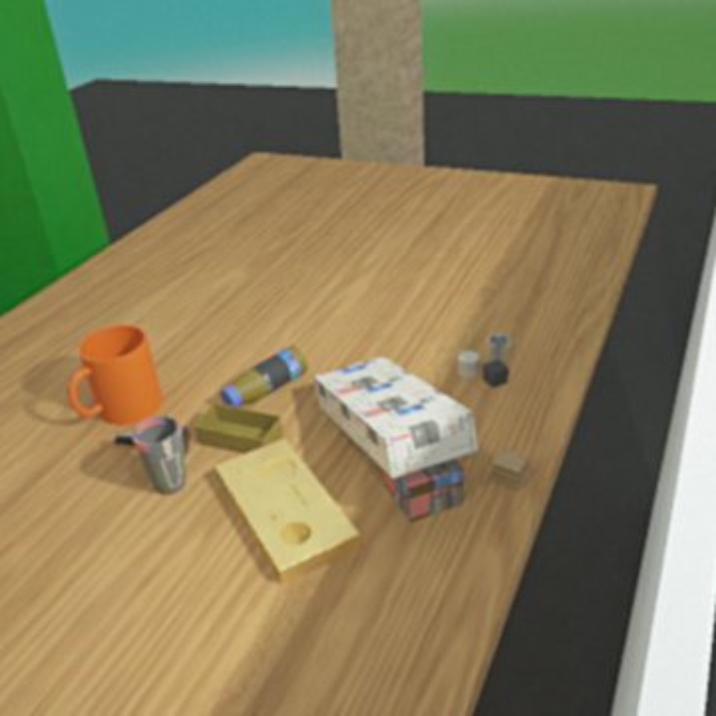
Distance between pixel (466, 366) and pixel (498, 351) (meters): 0.051 meters
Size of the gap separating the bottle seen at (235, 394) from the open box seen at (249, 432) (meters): 0.013 meters
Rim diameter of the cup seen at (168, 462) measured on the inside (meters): 0.050 meters
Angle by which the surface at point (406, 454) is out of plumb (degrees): 17 degrees
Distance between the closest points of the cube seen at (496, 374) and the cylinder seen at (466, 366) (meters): 0.009 meters
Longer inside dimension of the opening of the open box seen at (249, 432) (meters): 0.096 meters
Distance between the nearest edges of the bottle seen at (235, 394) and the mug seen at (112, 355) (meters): 0.089 meters
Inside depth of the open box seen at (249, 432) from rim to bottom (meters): 0.028 meters
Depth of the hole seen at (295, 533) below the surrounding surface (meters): 0.019 meters
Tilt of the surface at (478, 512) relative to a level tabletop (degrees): 0 degrees
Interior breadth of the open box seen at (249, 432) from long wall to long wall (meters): 0.047 meters
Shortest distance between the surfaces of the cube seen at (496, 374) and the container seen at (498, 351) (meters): 0.015 meters
